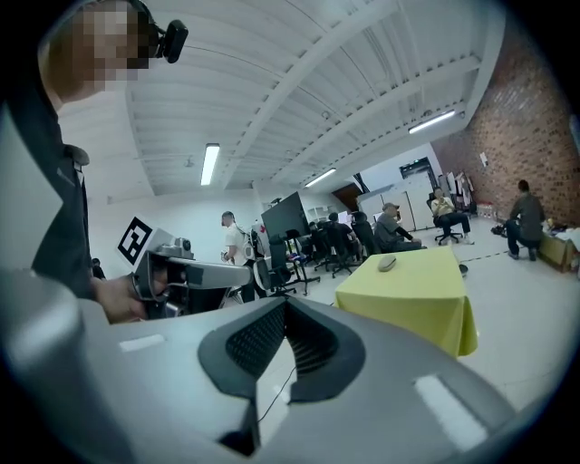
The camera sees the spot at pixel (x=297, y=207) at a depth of 2.17 m.
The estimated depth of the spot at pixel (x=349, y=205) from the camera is 5.34 m.
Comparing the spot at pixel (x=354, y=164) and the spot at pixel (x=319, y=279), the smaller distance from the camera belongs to the spot at pixel (x=319, y=279).
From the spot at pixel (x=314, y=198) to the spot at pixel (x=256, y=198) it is 2.40 m.
